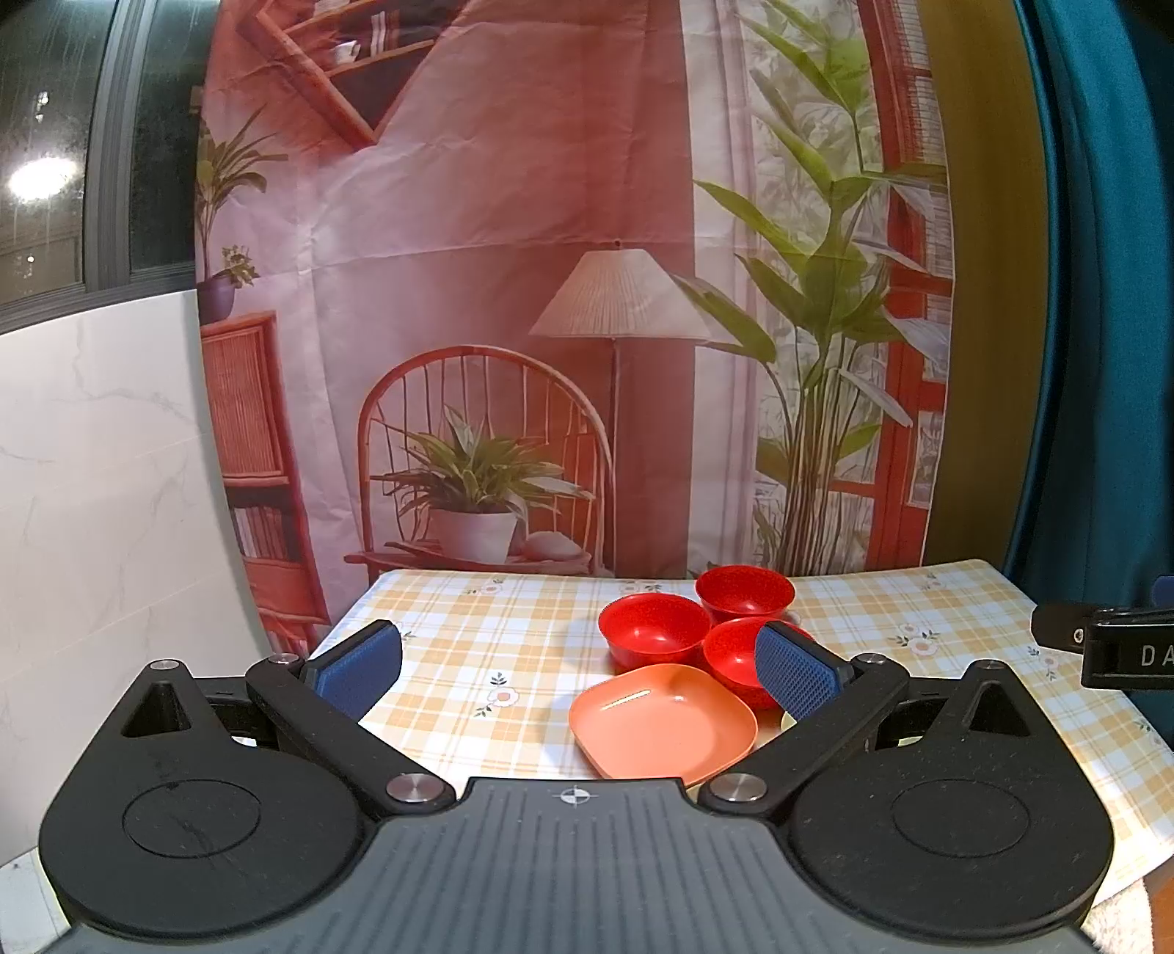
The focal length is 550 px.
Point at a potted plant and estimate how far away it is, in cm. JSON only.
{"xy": [475, 481], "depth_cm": 84.2}
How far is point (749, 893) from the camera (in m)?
0.042
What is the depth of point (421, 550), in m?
0.902
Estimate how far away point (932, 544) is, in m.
0.766
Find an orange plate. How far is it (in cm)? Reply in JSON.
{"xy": [666, 720], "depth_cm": 48.6}
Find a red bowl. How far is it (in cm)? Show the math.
Location: (646, 627)
Edges: (603, 634), (709, 622)
Apparent size = sqrt((709 - 603)**2 + (634 - 622)**2) = 107 px
Real size ~ 11.5 cm
Distance = focal length * real size / apparent size = 550 * 11.5 / 107 = 59.1 cm
